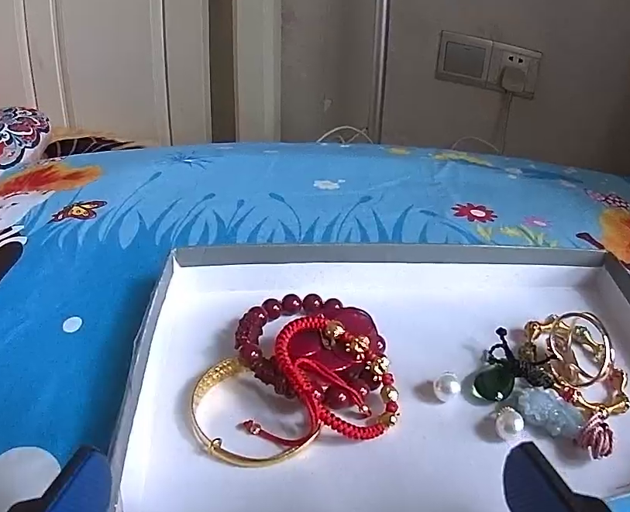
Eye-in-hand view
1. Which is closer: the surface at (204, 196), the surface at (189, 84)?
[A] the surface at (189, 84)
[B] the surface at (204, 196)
B
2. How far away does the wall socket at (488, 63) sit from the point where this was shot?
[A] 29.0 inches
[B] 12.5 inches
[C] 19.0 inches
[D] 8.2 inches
A
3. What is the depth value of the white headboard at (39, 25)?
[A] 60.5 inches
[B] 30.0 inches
B
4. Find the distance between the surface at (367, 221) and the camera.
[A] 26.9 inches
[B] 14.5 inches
B
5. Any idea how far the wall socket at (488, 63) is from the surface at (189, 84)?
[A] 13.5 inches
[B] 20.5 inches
B
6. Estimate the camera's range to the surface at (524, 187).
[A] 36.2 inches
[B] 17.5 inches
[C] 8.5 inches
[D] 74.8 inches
B
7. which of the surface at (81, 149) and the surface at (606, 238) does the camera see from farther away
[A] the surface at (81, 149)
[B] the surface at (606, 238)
A
